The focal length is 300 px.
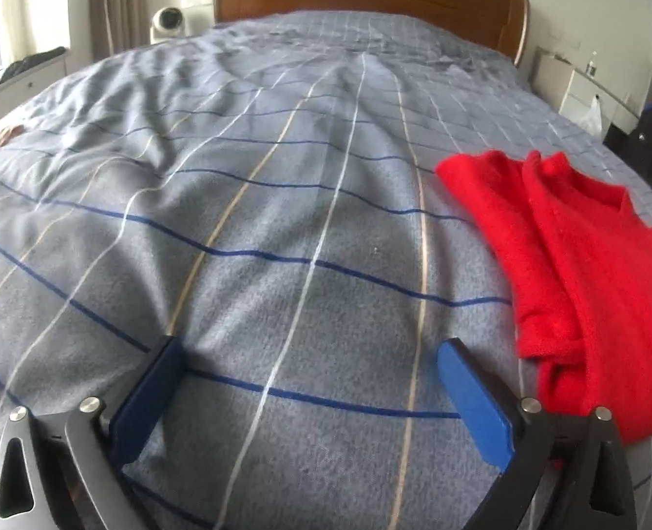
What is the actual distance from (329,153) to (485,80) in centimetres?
107.3

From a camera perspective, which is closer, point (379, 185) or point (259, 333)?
point (259, 333)

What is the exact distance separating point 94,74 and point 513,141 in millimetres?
671

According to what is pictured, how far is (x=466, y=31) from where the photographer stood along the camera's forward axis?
1167 mm

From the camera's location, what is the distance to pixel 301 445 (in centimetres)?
7.3

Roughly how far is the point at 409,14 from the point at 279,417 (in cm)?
181.5

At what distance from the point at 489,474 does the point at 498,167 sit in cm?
17.7

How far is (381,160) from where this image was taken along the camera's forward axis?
190 mm

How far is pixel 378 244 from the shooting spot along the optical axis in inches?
5.23

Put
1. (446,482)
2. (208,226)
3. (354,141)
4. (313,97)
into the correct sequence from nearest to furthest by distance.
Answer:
(446,482), (208,226), (354,141), (313,97)

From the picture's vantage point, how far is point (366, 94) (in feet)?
0.998

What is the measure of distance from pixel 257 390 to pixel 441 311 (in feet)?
0.240

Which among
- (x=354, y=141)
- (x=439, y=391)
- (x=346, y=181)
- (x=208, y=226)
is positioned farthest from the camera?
(x=354, y=141)

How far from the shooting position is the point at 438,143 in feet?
0.791

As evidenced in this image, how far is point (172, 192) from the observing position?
0.463ft

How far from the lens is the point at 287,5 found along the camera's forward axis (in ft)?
3.915

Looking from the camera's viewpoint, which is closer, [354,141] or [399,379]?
[399,379]

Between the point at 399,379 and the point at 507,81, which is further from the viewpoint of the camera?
the point at 507,81

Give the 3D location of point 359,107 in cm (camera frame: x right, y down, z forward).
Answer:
(3.3, -14.8, 25.5)

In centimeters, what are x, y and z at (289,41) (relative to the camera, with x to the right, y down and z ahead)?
(-10.2, -66.8, 71.4)

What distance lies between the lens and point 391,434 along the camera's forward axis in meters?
0.077

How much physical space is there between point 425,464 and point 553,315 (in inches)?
3.20

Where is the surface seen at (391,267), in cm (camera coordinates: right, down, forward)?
(2.7, 0.1, 12.3)
